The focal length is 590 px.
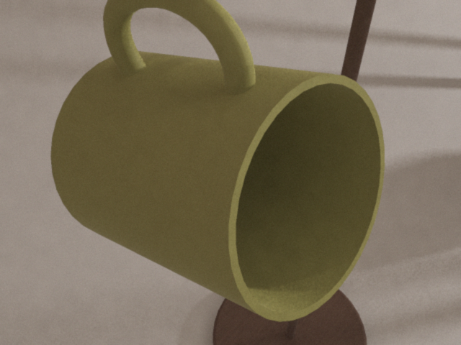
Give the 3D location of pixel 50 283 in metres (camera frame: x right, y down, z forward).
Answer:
(-0.197, 0.122, 0.643)

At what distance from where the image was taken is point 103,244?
26.60 inches

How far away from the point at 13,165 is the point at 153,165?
609 millimetres

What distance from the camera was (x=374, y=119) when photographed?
0.702 ft

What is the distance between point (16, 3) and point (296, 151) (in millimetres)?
851

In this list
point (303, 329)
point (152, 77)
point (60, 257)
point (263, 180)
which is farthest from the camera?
point (60, 257)

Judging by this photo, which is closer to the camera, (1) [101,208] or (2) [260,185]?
(1) [101,208]

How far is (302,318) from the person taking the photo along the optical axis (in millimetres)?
606

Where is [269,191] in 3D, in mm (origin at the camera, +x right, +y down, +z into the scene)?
(18, 9, 263)

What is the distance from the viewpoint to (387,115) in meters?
0.815

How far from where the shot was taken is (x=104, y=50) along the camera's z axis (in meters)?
0.893

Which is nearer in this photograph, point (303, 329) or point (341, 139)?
point (341, 139)

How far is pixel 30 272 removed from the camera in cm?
65.1

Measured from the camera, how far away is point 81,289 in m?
0.639

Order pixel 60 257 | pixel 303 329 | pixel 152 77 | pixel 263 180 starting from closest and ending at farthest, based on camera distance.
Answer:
pixel 152 77, pixel 263 180, pixel 303 329, pixel 60 257

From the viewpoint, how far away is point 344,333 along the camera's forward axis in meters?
0.597

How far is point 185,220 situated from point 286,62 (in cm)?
73.0

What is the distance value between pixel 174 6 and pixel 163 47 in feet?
2.433

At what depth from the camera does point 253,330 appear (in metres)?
0.597

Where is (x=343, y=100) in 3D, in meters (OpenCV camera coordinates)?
(0.041, -0.026, 0.214)

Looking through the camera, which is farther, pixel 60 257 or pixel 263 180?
pixel 60 257

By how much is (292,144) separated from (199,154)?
82mm

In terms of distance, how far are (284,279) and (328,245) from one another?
0.023m
